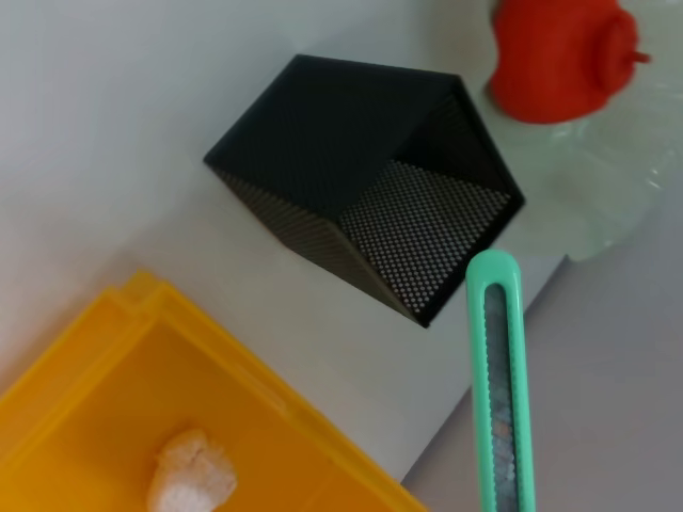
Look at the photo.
Depth comparison of the spot at pixel (537, 159) and the spot at pixel (279, 149): the farther is the spot at pixel (537, 159).
Comparing the spot at pixel (12, 367) with the spot at pixel (393, 152), the object at greater depth is the spot at pixel (12, 367).
A string stretched from the spot at pixel (350, 192) to the spot at pixel (537, 159) would measure 9.7 inches.
Comparing the spot at pixel (350, 192) with the spot at pixel (656, 208), the nearer to the camera is the spot at pixel (350, 192).
Between the spot at pixel (393, 152) and the spot at pixel (660, 171), the distance is 11.8 inches.
The range from the camera to the spot at pixel (660, 171) is 17.6 inches.
Measured point to point, the spot at pixel (656, 208) and the spot at pixel (12, 367) are 16.8 inches apart.
